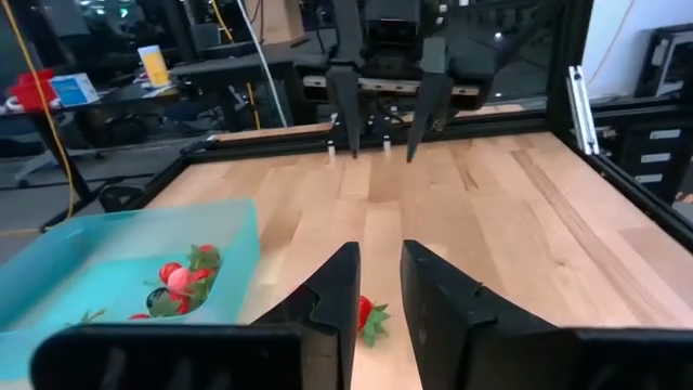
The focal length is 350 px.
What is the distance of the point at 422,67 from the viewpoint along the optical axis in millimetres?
326

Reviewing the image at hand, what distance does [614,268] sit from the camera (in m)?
0.341

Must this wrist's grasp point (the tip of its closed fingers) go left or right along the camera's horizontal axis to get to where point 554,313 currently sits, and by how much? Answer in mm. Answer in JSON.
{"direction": "right", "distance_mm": 169}

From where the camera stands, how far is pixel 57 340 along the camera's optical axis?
0.035m

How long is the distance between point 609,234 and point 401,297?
24.6 centimetres

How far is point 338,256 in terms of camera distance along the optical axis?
92 mm

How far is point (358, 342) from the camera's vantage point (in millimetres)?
307

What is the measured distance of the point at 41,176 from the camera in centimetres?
338.6

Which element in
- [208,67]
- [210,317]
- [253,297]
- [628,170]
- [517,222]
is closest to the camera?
[210,317]

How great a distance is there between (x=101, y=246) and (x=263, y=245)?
22.9 cm

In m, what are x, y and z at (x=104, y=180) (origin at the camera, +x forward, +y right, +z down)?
(2.955, -2.085, -0.155)

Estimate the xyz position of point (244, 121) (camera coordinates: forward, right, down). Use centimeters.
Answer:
(251.8, -75.9, -55.1)

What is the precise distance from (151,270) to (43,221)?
293.4 cm

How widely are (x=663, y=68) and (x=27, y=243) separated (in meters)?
4.777

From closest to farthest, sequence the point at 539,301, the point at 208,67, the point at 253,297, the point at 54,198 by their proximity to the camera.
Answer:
the point at 539,301 → the point at 253,297 → the point at 208,67 → the point at 54,198

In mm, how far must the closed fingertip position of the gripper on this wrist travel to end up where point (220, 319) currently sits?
249

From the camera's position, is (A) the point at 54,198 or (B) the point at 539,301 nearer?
(B) the point at 539,301

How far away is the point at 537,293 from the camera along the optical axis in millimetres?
327

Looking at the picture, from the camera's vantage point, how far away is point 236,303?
349 millimetres

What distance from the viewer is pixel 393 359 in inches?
11.35

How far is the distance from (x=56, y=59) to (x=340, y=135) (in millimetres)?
3927

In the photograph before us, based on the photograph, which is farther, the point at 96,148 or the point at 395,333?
the point at 96,148

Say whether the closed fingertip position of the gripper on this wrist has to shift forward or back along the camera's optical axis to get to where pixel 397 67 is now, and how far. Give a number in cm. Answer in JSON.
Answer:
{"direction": "forward", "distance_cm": 22.2}

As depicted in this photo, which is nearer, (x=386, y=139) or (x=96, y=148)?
(x=386, y=139)

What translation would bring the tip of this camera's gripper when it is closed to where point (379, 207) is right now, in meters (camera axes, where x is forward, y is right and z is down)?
(0.385, 0.032, -0.007)

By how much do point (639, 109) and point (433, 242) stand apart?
506mm

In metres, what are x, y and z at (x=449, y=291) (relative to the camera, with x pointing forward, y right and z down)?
(0.072, 0.021, 0.019)
